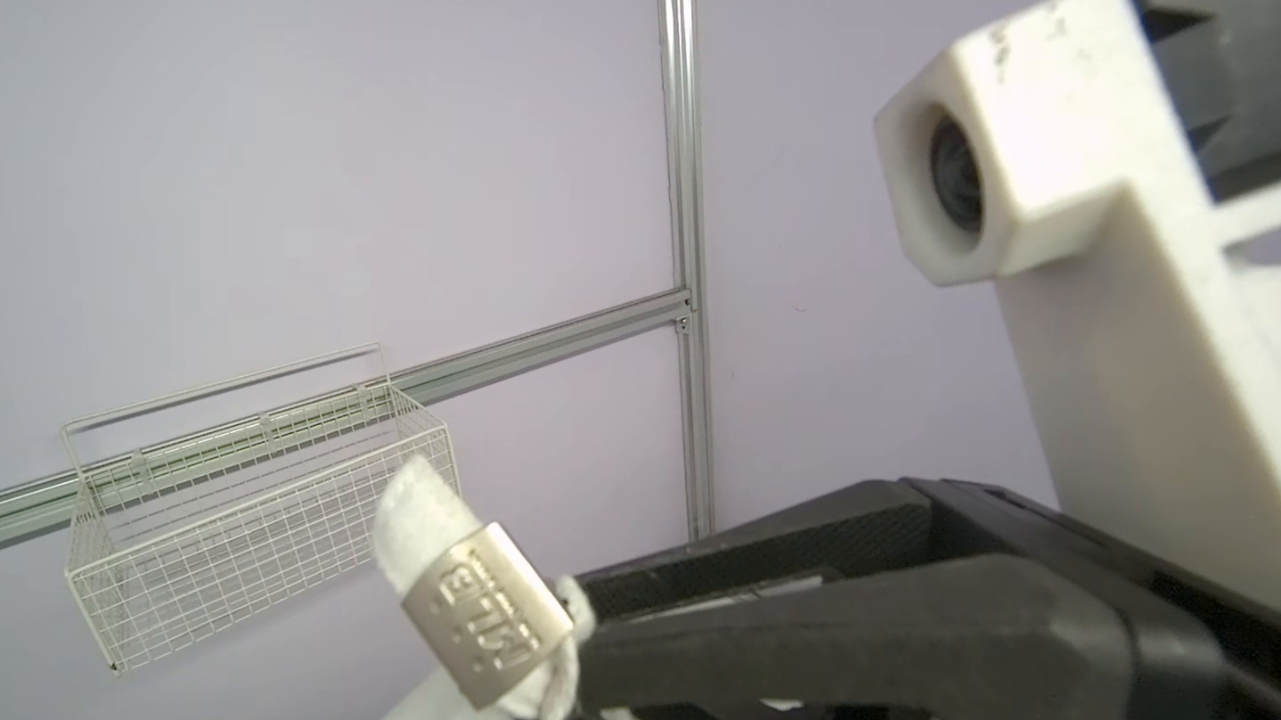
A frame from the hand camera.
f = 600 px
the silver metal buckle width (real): 0.02 meters
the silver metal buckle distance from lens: 0.09 meters
